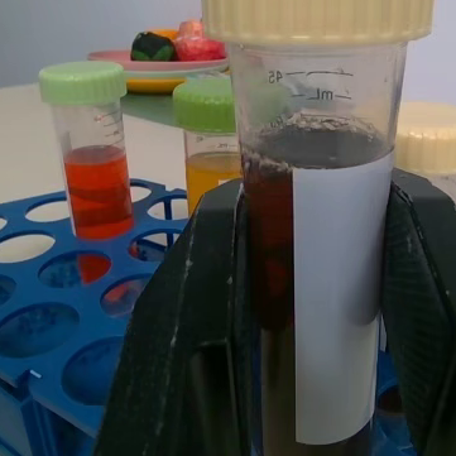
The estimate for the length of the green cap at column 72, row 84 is 3cm.
